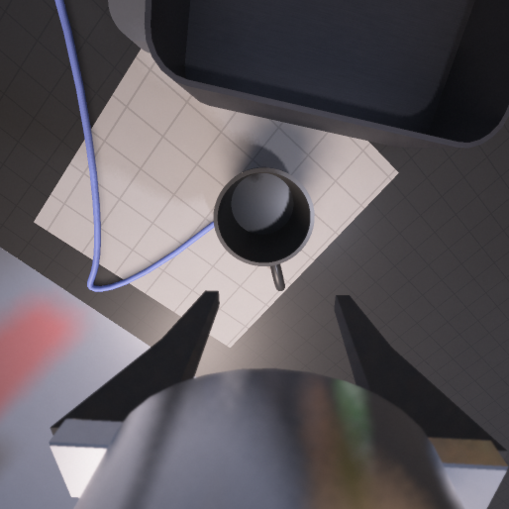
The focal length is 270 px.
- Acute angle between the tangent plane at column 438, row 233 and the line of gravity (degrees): 90 deg
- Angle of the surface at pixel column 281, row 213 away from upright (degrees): 90 deg
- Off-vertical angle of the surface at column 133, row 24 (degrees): 90 deg
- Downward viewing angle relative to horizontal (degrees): 68 deg
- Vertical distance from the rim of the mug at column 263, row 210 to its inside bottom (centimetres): 6 centimetres
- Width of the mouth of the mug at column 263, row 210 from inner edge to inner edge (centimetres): 8 centimetres
